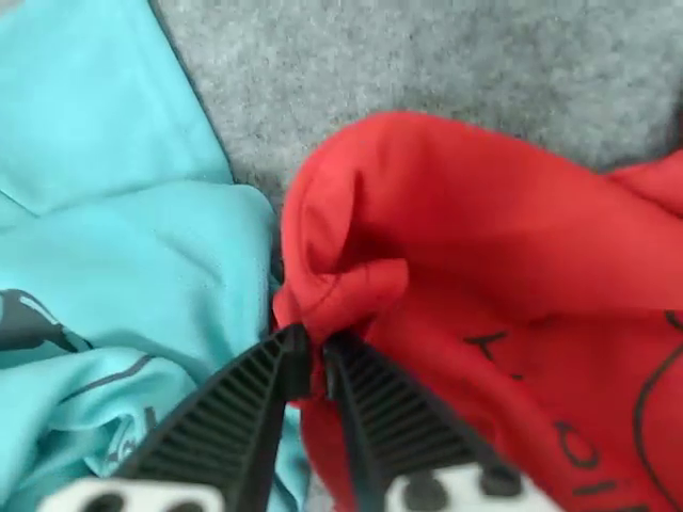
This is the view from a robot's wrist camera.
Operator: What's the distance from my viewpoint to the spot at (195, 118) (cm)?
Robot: It's about 18.4 cm away.
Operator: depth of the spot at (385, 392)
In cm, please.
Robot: That's 9.9 cm.
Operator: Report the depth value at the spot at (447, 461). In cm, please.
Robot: 8.5 cm, roughly.
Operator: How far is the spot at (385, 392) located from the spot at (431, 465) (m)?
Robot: About 0.018 m apart.
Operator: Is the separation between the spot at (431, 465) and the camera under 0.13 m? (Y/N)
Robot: Y
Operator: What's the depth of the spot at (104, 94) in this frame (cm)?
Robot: Maybe 18.9 cm.
